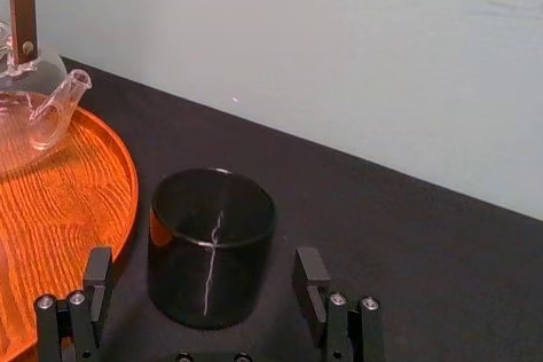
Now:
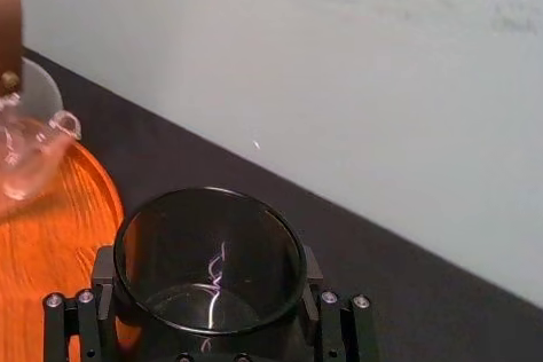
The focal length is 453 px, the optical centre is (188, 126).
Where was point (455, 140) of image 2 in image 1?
[397, 71]
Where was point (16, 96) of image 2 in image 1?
[33, 64]
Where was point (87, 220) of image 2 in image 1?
[99, 167]
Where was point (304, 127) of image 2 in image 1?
[273, 78]
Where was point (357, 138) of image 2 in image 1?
[319, 81]
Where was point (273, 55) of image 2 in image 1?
[241, 19]
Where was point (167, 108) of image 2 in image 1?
[153, 78]
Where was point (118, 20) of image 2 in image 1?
[100, 3]
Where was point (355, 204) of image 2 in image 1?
[323, 139]
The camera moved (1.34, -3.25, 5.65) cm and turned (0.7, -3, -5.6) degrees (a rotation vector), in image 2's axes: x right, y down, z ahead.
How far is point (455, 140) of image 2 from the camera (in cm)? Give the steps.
Same point in image 1: (397, 71)
Lens distortion: small
Without the rotation = (397, 71) rotated by (-0.7, 3, 5.6) degrees = (430, 98)
Parallax in y = 98 - 140 = -42 px
Pixels from centre = 98 - 126 = -28 px
Depth = (focal length * move down - pixels from centre * move ahead) / parallax = (453 * (-3.25) - (-28) * 5.65) / (-42) = (-1472.25 - (-158.2)) / (-42) = -1314.05 / (-42) = 31.3 cm
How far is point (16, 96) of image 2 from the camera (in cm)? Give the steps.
Same point in image 1: (33, 64)
Lens distortion: small
Without the rotation = (33, 64) rotated by (-0.7, 3, 5.6) degrees = (66, 57)
Parallax in x = 66 - 16 = 50 px
Pixels from centre = 66 - 188 = -122 px
Depth = (focal length * move right - pixels from centre * move ahead) / parallax = (453 * 1.34 - (-122) * 5.65) / 50 = (607.02 - (-689.3)) / 50 = 1296.32 / 50 = 25.9 cm
